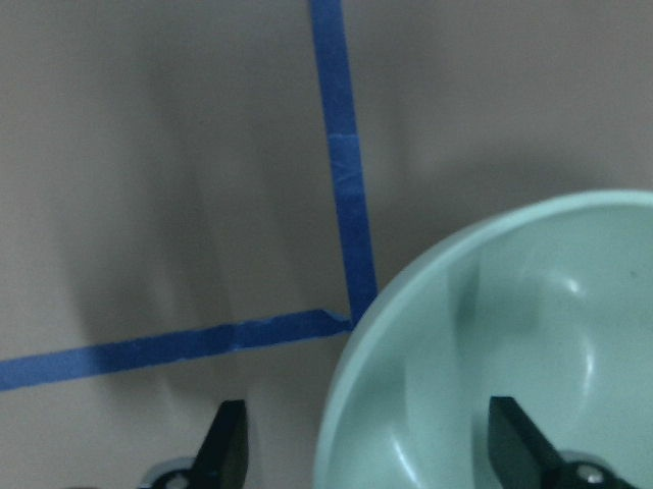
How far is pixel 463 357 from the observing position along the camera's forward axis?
15.6cm

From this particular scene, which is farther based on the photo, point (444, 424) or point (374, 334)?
point (444, 424)

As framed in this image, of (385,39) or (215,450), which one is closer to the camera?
(215,450)

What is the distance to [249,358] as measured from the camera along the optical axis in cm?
15.5

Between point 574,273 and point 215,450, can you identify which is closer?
point 215,450

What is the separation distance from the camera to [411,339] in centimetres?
14.8

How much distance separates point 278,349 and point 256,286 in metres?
0.022

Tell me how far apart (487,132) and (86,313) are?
5.52 inches

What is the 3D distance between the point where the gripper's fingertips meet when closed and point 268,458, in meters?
0.036

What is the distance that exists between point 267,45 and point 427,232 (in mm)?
77

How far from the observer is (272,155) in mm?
148

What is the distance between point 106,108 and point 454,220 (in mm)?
114

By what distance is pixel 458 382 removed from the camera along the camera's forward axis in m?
0.156

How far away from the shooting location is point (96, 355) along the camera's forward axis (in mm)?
149

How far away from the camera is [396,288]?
144 millimetres

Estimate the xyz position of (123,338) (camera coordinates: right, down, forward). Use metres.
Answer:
(-0.065, 0.029, 0.149)

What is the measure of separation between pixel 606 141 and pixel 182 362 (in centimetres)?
16.0

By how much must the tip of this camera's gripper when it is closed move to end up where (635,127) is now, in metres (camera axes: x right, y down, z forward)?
(0.093, -0.098, 0.002)

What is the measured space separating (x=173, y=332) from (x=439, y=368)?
0.086 meters

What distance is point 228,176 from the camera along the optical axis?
0.147 m

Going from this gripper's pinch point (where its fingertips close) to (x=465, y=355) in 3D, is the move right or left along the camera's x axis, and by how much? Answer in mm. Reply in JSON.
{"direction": "right", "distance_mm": 32}

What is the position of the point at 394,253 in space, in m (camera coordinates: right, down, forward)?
(0.022, 0.002, 0.156)

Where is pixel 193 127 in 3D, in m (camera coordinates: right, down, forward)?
(-0.041, -0.036, 0.143)

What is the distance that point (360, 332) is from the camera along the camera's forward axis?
142 millimetres
